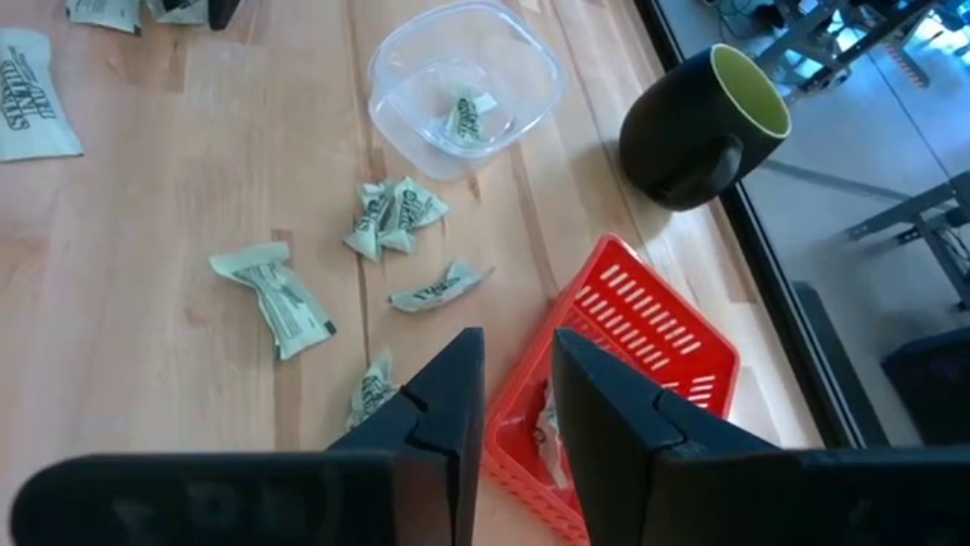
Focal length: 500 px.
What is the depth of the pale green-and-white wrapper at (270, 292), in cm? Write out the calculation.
True span ≈ 5.6 cm
Opposite edges: (245, 249), (303, 348)
Apparent span = √((303 - 245)² + (348 - 249)²) = 115 px
Distance = focal length · true span / apparent span = 500 · 5.6 / 115 = 24.3 cm
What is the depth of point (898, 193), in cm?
305.0
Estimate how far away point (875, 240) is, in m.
2.685
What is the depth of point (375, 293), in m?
0.266
